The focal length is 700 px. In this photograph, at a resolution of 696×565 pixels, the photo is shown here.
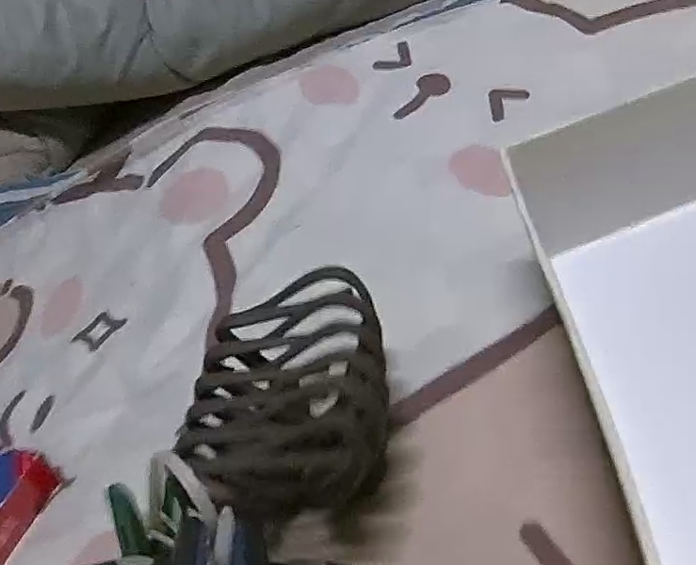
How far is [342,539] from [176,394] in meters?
0.12

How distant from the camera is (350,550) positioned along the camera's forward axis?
19.4 centimetres

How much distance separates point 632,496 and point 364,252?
0.19 metres

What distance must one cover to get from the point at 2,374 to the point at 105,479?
0.472 ft

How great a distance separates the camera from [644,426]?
7.34 inches

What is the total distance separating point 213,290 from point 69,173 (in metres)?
0.30

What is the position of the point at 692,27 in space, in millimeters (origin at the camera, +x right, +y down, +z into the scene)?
(190, -139, 329)

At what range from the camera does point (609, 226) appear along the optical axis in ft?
0.81

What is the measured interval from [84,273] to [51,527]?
18.3 centimetres

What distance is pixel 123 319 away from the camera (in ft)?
1.14

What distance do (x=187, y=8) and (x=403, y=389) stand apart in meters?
0.46

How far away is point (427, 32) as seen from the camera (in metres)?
0.40

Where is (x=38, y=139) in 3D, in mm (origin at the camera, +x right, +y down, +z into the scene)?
(-290, -143, 616)

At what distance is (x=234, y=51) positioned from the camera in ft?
1.91

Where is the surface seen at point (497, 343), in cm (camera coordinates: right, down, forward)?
(5.2, 2.0, 23.7)

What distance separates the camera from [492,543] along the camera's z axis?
179 millimetres

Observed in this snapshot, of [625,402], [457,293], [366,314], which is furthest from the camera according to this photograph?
[457,293]

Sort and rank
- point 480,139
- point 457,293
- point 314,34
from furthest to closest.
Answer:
point 314,34 > point 480,139 > point 457,293

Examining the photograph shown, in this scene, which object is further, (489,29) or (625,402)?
(489,29)

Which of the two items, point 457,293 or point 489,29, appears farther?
point 489,29

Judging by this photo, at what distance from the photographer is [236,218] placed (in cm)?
35.6

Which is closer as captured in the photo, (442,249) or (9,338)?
(442,249)

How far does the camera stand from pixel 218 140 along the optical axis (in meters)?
0.41
